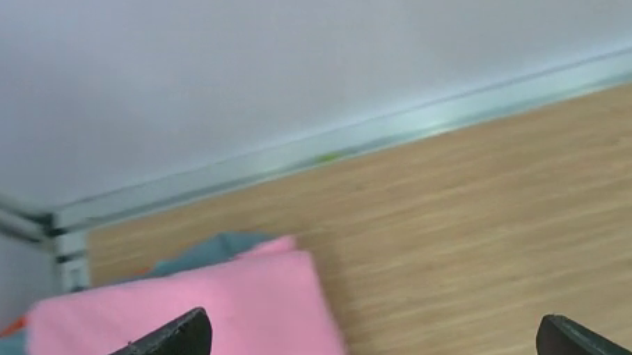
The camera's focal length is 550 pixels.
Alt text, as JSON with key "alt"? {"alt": "Pink cloth on a wood-grain surface next to a pale wall"}
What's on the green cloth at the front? The front cloth is pink, not green.
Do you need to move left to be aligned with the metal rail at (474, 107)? no
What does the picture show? A blurry close view of a wood-grain surface beside a pale wall, with pink and blue-grey cloth at the lower left and dark gripper tips at the bottom edge.
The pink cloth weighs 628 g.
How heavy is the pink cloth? The pink cloth weighs 628 g.
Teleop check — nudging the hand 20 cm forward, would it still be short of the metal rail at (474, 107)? yes
